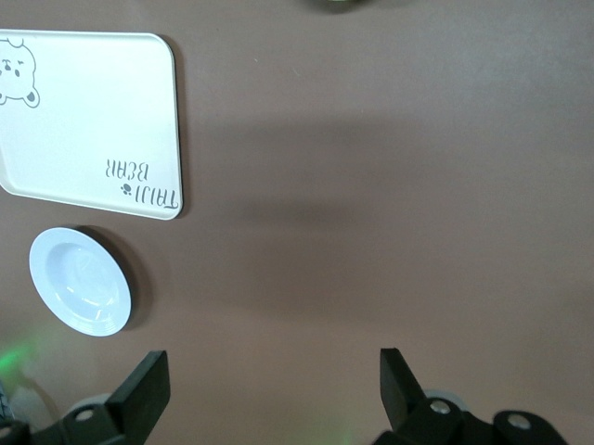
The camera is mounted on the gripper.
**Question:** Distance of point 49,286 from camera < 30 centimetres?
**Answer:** No.

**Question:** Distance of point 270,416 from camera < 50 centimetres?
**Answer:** No.

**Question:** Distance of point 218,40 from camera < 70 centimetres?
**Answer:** Yes.

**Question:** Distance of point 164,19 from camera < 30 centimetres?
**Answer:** No.

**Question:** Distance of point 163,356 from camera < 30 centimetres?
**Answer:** Yes.

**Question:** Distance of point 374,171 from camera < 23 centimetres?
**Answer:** No.

